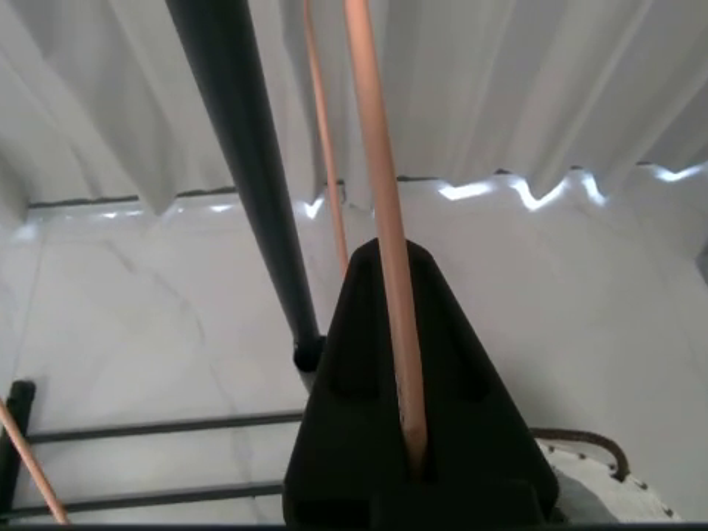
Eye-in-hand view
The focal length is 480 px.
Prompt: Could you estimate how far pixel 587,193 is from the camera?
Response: roughly 1.33 m

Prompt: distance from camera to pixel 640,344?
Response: roughly 1.16 m

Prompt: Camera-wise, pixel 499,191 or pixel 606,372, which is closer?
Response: pixel 606,372

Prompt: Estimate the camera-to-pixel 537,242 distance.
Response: roughly 1.27 m

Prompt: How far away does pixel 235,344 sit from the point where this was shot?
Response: roughly 1.15 m

